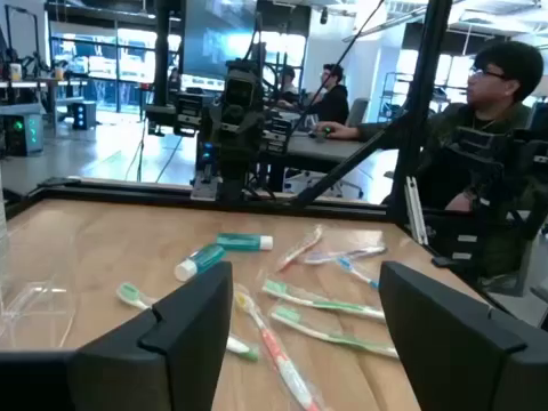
Question: gripper has to go right for the toothbrush at 131,296?
Answer: No

Question: How far should I advance the hand so its fingertips are level with the toothbrush at 131,296? Report lengths in mm.
Answer: 260

Question: How far do you have to raise or lower the gripper, in its own frame, to point straight at the toothbrush at 131,296? Report lengths in mm. Use signs: + is up.
Answer: -179

